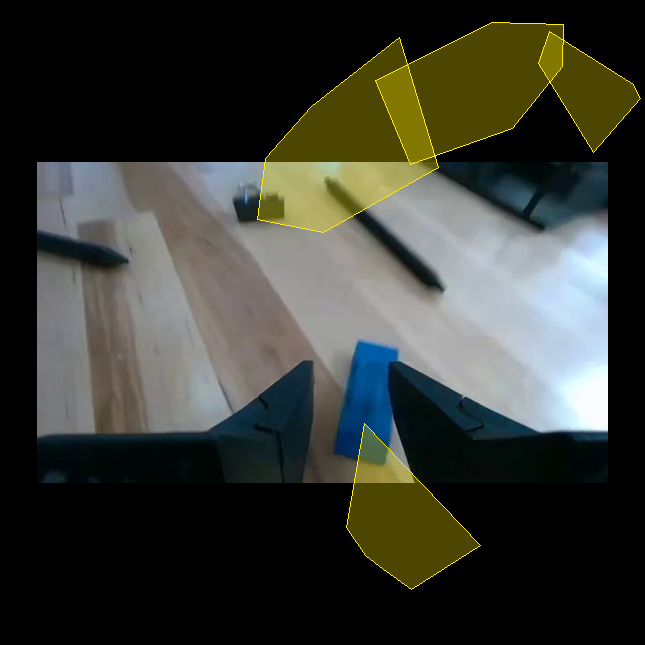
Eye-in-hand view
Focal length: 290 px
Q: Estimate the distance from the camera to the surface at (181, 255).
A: Roughly 6.7 inches
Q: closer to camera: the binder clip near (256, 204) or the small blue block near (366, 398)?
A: The small blue block
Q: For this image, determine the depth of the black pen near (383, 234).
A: Roughly 7.7 inches
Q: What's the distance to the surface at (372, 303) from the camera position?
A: Roughly 6.3 inches
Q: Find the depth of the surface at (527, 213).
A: Roughly 9.1 inches
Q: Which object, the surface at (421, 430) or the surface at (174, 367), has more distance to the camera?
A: The surface at (174, 367)
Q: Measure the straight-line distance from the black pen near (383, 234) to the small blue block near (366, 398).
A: Roughly 4.9 inches
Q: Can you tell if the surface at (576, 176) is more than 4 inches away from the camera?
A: Yes
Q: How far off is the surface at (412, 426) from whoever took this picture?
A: Roughly 3.3 inches
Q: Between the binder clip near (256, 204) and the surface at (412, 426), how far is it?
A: Roughly 6.9 inches
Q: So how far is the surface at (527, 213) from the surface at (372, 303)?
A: Roughly 6.8 inches
